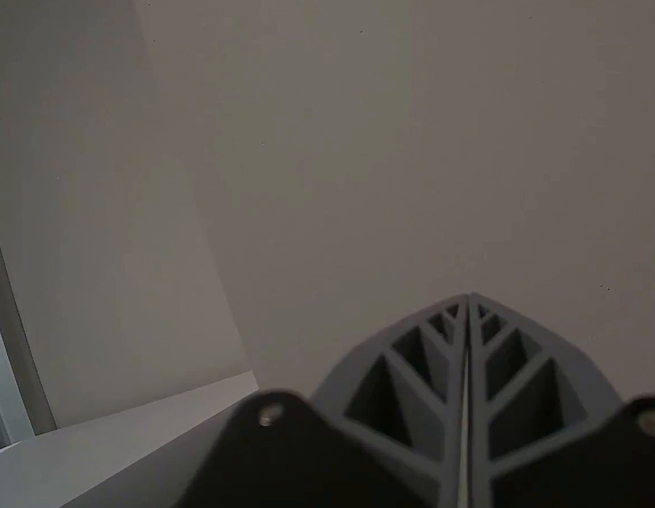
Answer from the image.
| 3D distance between the spot at (282,141) and the spot at (129,302) | 43.0 cm |
| the spot at (129,410)/the spot at (529,306) closer to camera | the spot at (529,306) |
| the spot at (282,141) distance to camera | 23.8 cm |
| the spot at (224,379) z-depth | 58.0 cm |
